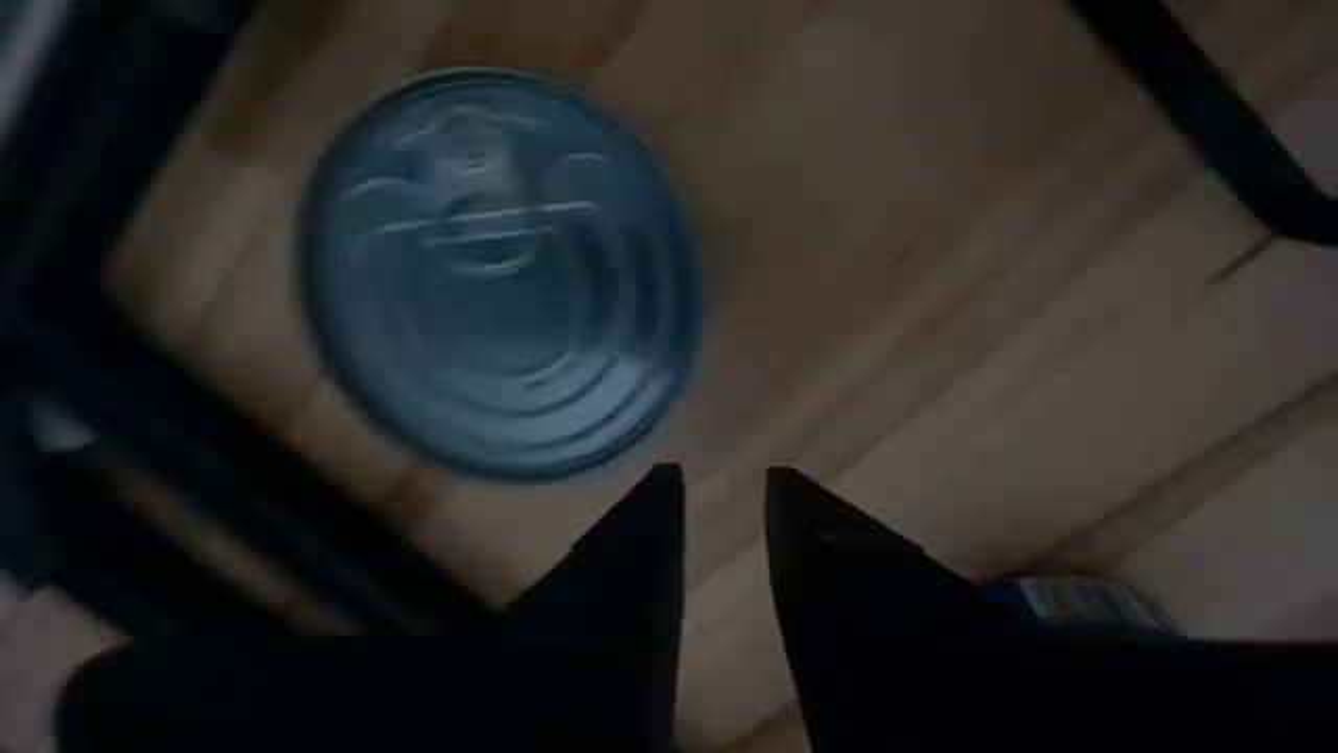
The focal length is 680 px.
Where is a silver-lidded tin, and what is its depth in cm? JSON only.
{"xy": [498, 272], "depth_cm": 16.0}
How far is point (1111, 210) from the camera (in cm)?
14.8
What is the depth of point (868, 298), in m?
0.16
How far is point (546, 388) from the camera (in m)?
0.17
